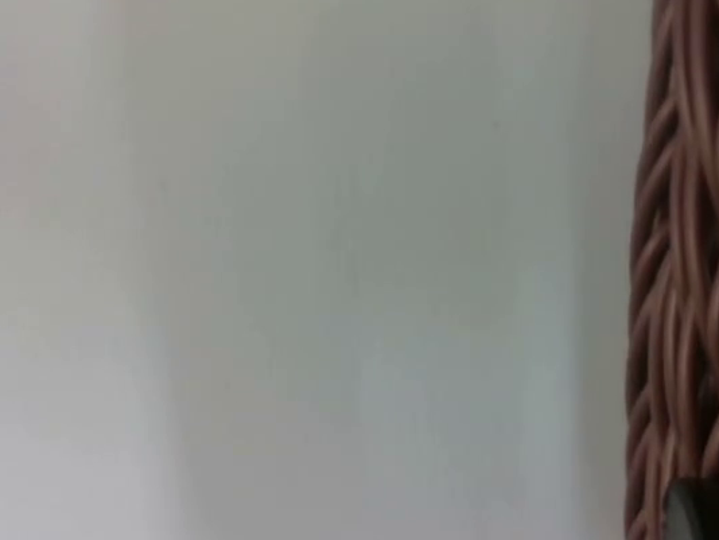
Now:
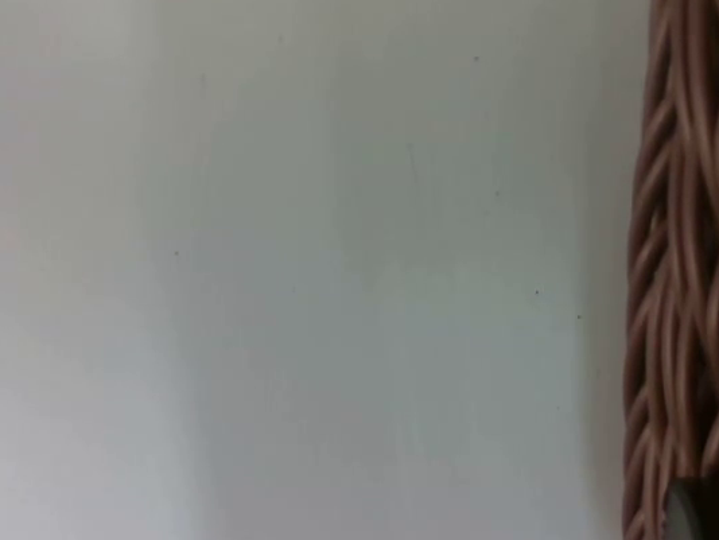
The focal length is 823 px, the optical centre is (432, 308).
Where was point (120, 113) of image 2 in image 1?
[72, 202]
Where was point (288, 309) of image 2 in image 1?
[218, 398]
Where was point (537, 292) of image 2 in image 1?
[460, 397]
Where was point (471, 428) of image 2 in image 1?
[386, 525]
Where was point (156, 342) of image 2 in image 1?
[82, 424]
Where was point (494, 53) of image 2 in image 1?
[436, 174]
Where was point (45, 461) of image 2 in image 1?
out of view
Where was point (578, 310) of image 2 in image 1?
[497, 416]
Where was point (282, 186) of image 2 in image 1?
[223, 281]
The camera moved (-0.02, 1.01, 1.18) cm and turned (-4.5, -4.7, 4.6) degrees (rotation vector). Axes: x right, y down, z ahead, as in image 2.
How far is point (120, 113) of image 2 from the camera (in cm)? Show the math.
In image 1: (72, 202)
Lens distortion: small
Corrected for the turn = (72, 202) rotated by (4.5, 4.7, -4.6) degrees = (136, 166)
Disparity in y = 166 - 113 = 53 px
Pixels from centre = 166 - 308 = -142 px
Depth = (focal length · move down - pixels from centre · move ahead) / disparity = (823 · 1.01 - (-142) · 1.18) / 53 = (831.23 - (-167.56)) / 53 = 998.79 / 53 = 18.8 cm
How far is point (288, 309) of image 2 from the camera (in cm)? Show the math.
In image 1: (218, 398)
Lens distortion: small
Corrected for the turn = (218, 398) rotated by (4.5, 4.7, -4.6) degrees = (295, 346)
Disparity in y = 346 - 309 = 37 px
Pixels from centre = 346 - 308 = 38 px
Depth = (focal length · move down - pixels from centre · move ahead) / disparity = (823 · 1.01 - 38 · 1.18) / 37 = (831.23 - 44.84) / 37 = 786.39 / 37 = 21.3 cm
